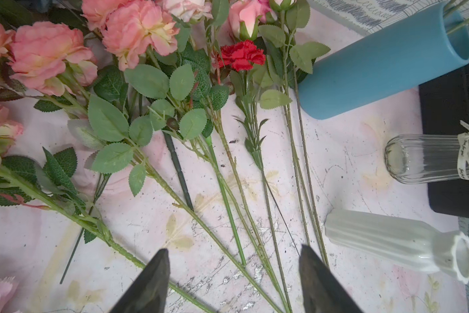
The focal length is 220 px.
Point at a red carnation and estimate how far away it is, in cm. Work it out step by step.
Position in the image: (241, 55)
Edge pixels: (218, 62), (263, 51)
Size in pixels = √((263 − 218)² + (62 − 51)²) = 46 px
True size ≈ 6.4 cm
Depth = focal length × true size ÷ size in pixels = 220 × 6.4 ÷ 46 = 30.6 cm
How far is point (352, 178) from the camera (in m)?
0.453
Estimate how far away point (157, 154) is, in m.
0.296
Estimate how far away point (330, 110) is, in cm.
38.0
